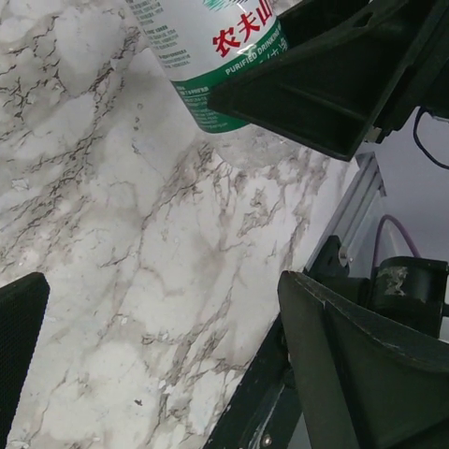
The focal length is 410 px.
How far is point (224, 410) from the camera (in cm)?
38.5
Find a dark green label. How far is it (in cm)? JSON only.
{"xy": [214, 122], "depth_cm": 22.7}
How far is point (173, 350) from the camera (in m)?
0.34
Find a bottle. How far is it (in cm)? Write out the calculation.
Pixel: (211, 36)
Endpoints: (179, 93), (285, 37)
Apparent size = sqrt((285 - 179)^2 + (93 - 37)^2) = 120 px
True size ≈ 6.2 cm
Depth = focal length * true size / apparent size = 410 * 6.2 / 120 = 21.2 cm
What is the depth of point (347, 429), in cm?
9.3
